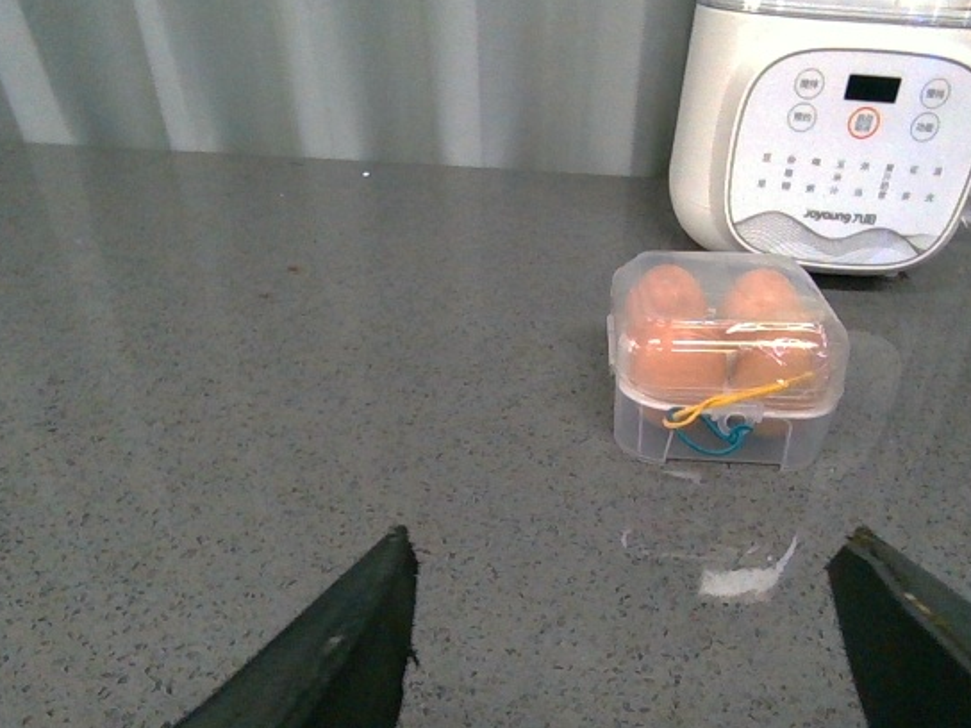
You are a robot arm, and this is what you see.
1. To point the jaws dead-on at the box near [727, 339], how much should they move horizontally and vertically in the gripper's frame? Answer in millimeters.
right: 61 mm; down: 54 mm
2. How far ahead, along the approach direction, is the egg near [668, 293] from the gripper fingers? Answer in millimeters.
roughly 227 mm
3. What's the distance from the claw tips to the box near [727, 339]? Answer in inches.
roughly 8.1 in
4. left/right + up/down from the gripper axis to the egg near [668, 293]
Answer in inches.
right: 1.6 in; down: 1.9 in
